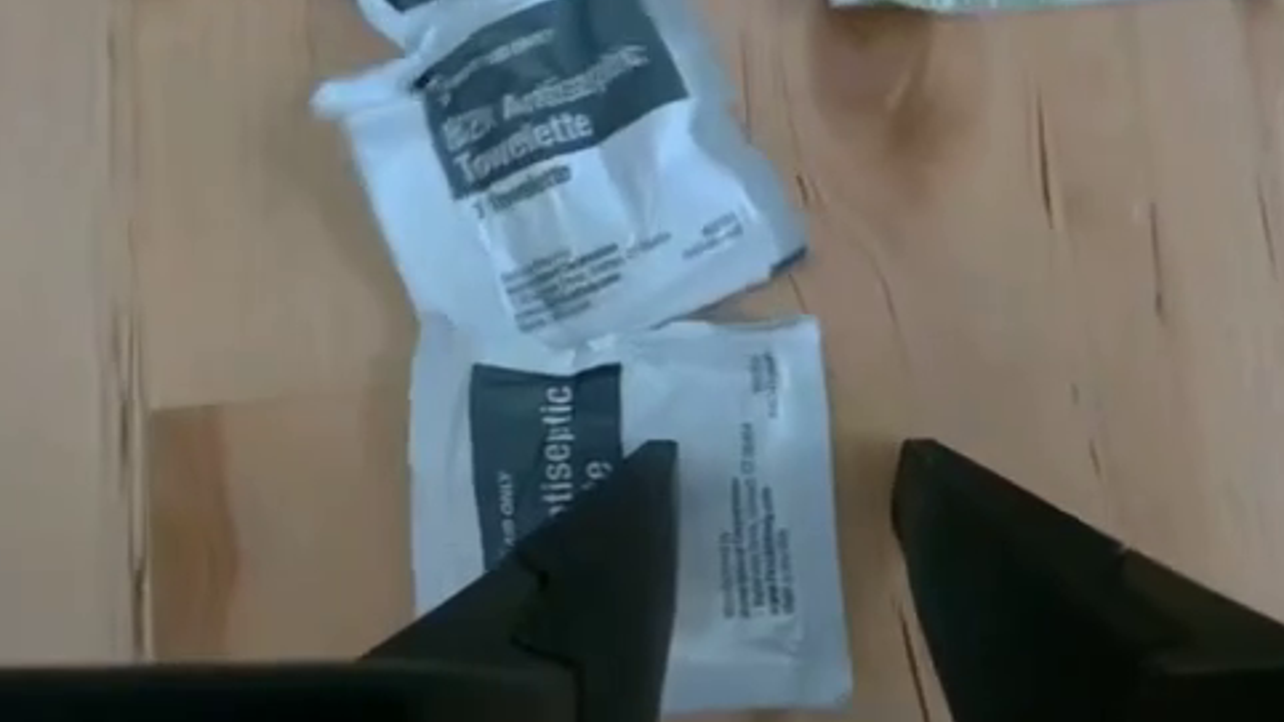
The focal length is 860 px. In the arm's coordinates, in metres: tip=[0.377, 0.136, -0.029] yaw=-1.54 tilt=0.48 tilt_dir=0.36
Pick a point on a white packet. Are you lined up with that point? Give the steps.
White packet: pixel (534, 416)
Going straight down, the gripper lands at: (803, 470)
Error right in the picture ≈ -0.028 m
Error up in the picture ≈ 0.007 m
Picture right, in the arm's axes = (cos(yaw), sin(yaw)) = (cos(-1.54), sin(-1.54)) = (0.031, -1.000)
Picture up, in the arm's axes = (-sin(yaw), cos(yaw)) = (1.000, 0.031)
Move = error right × picture right + error up × picture up = -0.028 × (0.031, -1.000) + 0.007 × (1.000, 0.031) = (0.006, 0.028) m
New position = tip + move = (0.377, 0.136) + (0.006, 0.028) = (0.383, 0.164) m
Distance to move = √(0.006² + 0.028²) = 0.029 m
Lined up (within 0.02 m)? 0.029 ≥ 0.02, so no
